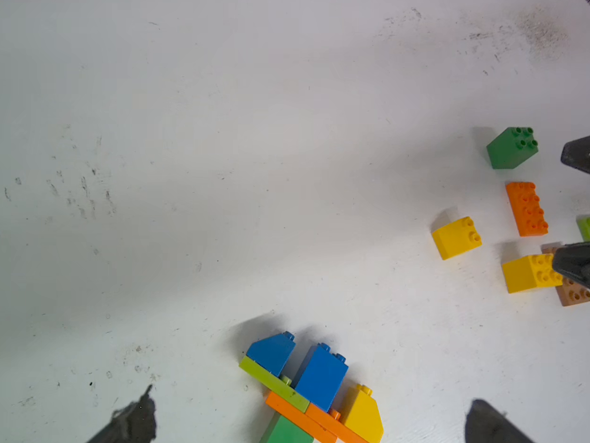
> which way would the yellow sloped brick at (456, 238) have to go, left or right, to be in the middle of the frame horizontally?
Left
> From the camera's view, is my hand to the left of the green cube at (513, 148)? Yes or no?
Yes
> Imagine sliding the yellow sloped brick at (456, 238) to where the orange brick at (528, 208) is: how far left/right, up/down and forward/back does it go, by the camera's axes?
Right: 0.10 m, up: 0.03 m, forward: 0.04 m
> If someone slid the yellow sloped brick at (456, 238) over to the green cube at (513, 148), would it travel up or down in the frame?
Up
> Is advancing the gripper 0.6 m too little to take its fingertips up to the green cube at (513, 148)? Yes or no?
No
